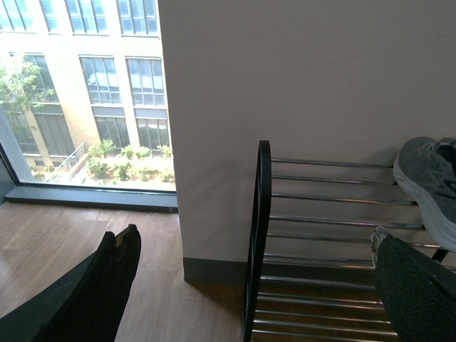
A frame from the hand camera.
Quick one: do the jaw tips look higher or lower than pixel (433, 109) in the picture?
lower

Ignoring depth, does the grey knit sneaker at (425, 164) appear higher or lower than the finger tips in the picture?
higher

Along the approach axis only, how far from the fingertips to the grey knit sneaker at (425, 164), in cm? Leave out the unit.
29.2

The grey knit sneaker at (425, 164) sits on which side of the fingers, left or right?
right

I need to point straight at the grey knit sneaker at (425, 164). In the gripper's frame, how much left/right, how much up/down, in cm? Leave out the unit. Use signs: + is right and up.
(28.4, -12.7)

